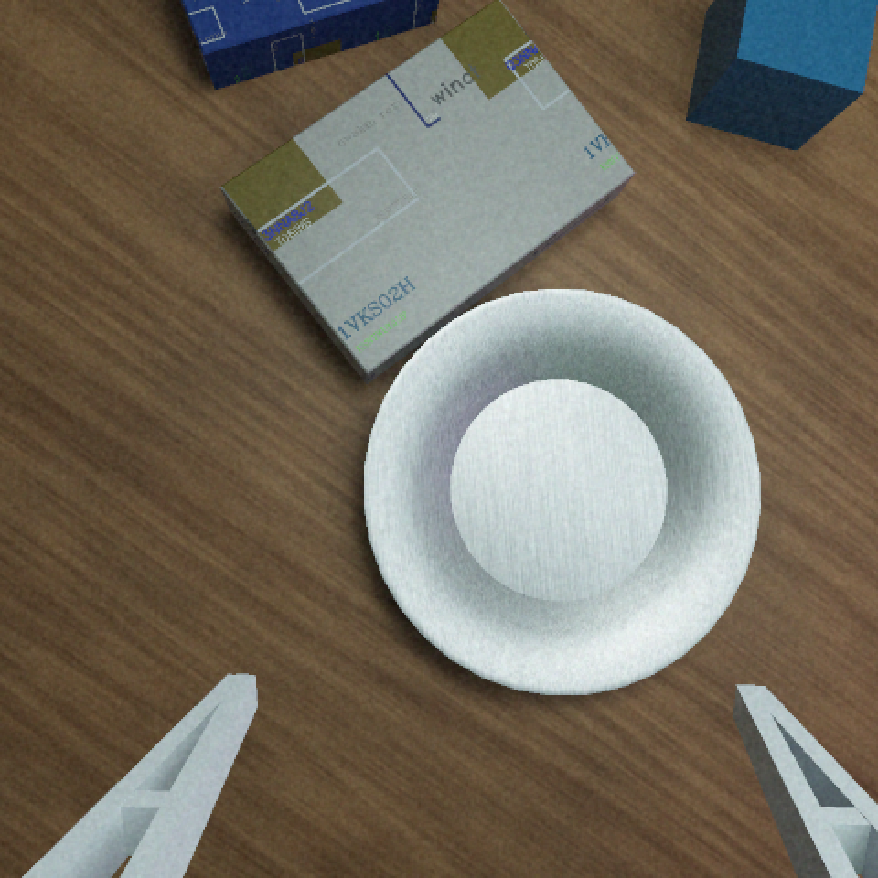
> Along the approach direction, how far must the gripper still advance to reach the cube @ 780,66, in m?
I'd say 0.290 m.
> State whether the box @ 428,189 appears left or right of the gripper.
Left, judging by the image.
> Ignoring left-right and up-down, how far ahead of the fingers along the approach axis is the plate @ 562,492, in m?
0.258 m more.
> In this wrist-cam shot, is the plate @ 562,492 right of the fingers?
yes
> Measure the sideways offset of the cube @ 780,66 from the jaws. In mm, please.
Something like 118 mm to the right.
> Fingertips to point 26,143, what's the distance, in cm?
36.2 cm.
